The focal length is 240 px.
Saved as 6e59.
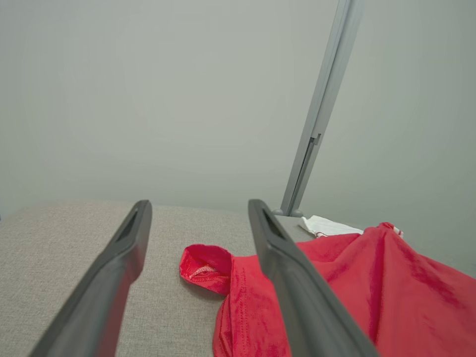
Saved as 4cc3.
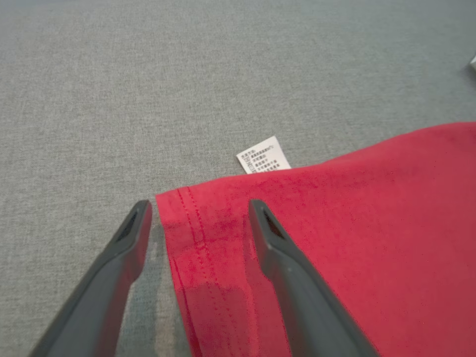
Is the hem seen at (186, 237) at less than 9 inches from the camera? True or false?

true

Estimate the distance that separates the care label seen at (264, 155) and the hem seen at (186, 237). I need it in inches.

2.7

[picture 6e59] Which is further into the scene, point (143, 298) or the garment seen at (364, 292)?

garment seen at (364, 292)

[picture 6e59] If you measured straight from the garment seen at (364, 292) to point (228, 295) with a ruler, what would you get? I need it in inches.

7.2

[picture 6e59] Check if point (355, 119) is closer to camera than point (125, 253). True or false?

false

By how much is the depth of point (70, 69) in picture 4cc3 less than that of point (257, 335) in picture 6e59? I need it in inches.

2.3

